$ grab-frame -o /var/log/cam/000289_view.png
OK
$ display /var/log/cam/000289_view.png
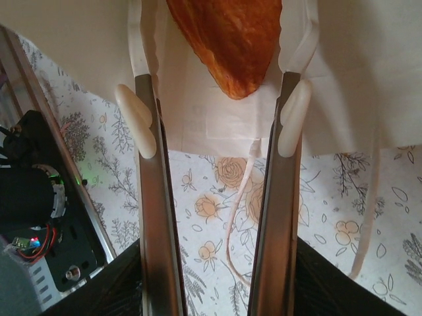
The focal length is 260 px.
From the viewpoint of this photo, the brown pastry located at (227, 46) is 0.155 m away.
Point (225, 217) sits 0.207 m from the camera.
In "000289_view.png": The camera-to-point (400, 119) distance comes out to 0.159 m.
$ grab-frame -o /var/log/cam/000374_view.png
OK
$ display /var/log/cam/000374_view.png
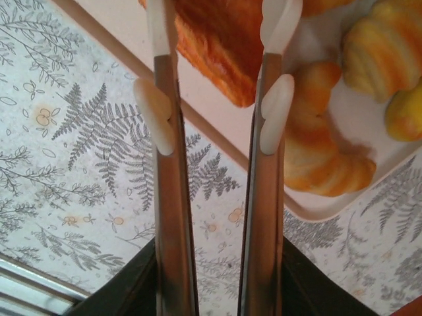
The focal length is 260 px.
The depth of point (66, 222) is 0.228 m.
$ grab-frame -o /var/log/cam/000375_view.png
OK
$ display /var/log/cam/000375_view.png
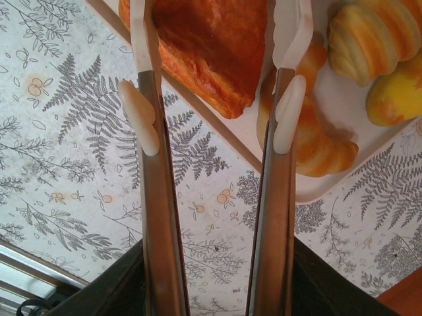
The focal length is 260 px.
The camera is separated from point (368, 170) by 0.270 m.
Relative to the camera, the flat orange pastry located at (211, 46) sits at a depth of 0.146 m.
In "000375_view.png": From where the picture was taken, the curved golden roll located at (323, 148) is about 0.204 m away.
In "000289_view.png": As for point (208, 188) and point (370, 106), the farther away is point (208, 188).
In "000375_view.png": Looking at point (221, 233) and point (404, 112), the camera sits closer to point (404, 112).
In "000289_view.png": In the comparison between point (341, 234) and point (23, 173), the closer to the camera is point (341, 234).
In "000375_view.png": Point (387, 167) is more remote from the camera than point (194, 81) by 0.117 m.
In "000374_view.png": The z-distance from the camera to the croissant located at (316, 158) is 0.183 m.
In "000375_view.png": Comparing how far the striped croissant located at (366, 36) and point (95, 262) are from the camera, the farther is point (95, 262).
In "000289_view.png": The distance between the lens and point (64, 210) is 0.266 m.
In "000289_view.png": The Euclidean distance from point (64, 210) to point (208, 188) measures 0.162 m.
